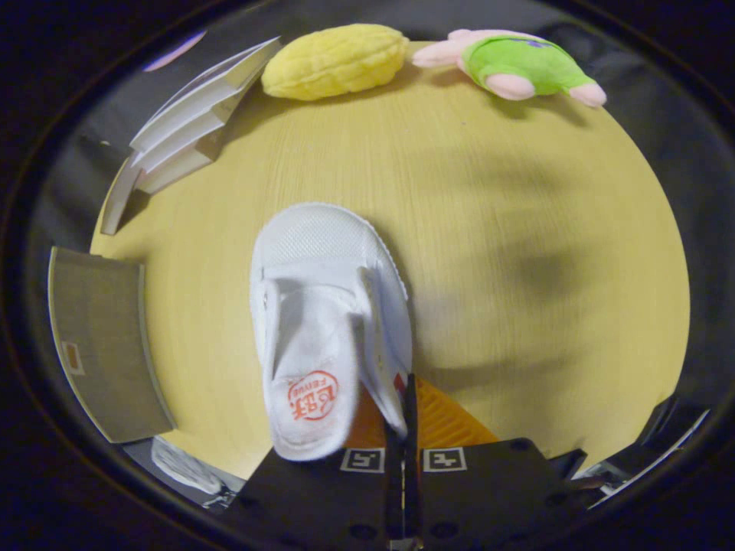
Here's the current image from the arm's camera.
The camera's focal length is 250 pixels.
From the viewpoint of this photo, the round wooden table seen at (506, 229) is 0.146 m away.
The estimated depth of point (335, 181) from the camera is 0.183 m.
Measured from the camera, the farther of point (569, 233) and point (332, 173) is point (332, 173).
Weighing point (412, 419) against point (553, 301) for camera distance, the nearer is point (412, 419).
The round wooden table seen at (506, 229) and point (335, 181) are 0.132 m apart.
